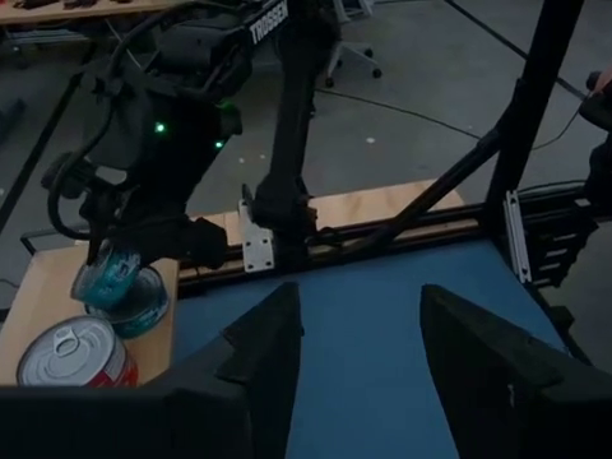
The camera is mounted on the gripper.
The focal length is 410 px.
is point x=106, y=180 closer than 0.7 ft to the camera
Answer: No.
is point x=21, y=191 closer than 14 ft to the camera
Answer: Yes.
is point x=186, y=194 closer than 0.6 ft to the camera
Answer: No.
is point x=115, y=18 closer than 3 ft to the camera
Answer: No.
